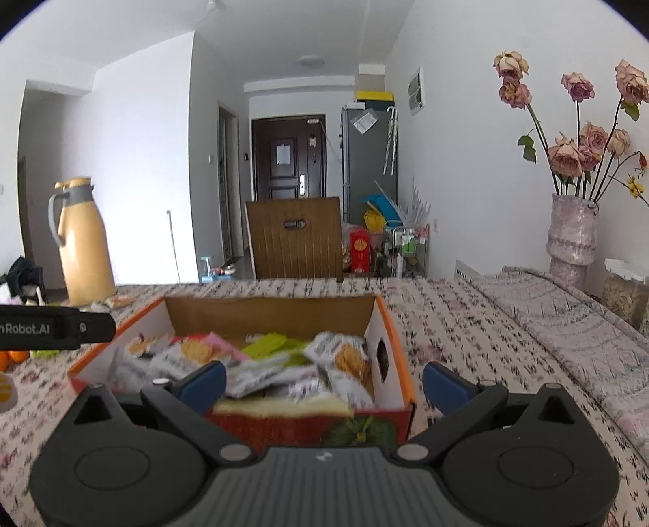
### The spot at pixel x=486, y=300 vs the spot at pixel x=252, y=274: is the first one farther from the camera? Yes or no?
No

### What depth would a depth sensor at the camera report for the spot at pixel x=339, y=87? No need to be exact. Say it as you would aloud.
Three hundred eighty-two centimetres

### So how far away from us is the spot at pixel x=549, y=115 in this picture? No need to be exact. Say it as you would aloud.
Sixty-one centimetres

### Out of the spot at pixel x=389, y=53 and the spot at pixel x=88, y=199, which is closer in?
The spot at pixel x=88, y=199

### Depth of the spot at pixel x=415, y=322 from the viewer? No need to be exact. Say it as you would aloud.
Forty-eight centimetres

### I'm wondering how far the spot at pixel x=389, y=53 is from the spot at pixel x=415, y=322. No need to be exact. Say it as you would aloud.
Three hundred forty-nine centimetres

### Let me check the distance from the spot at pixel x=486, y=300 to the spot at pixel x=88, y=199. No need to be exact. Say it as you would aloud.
Ninety-three centimetres

